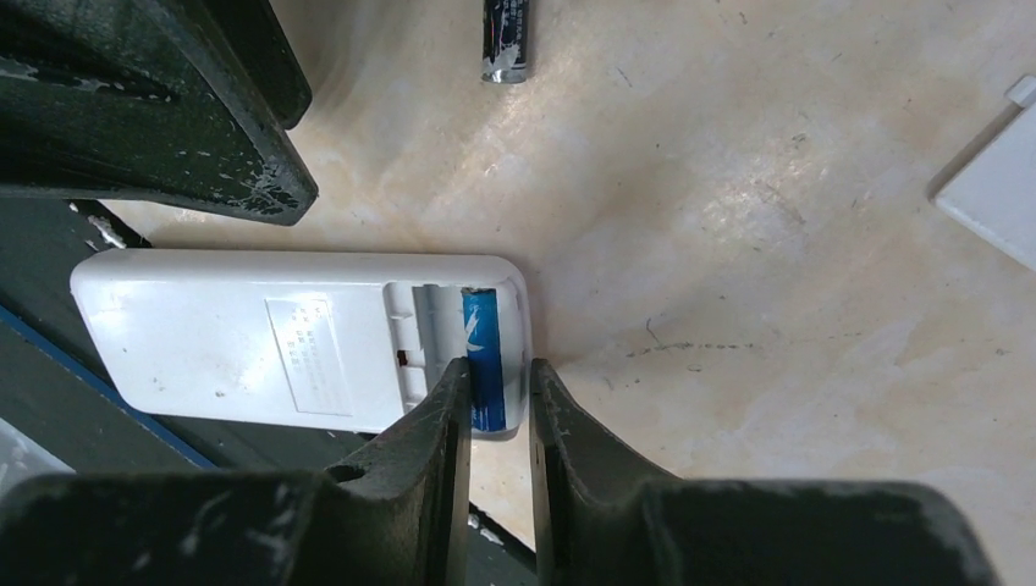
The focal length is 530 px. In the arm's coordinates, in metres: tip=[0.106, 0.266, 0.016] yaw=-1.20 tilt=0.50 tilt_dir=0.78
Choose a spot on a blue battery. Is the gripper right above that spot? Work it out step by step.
Blue battery: pixel (480, 298)
Spot straight below the gripper: (504, 369)
Gap right in the image ≈ -0.004 m
Gap up in the image ≈ 0.026 m
Image right, in the arm's axes = (cos(yaw), sin(yaw)) = (cos(-1.20), sin(-1.20)) = (0.362, -0.932)
Image up, in the arm's axes = (-sin(yaw), cos(yaw)) = (0.932, 0.362)
Move = gap right × image right + gap up × image up = -0.004 × (0.362, -0.932) + 0.026 × (0.932, 0.362) = (0.023, 0.013) m
New position = tip + move = (0.106, 0.266) + (0.023, 0.013) = (0.129, 0.279) m
Distance to move = √(0.023² + 0.013²) = 0.026 m
Lined up (within 0.02 m)? 0.026 ≥ 0.02, so no
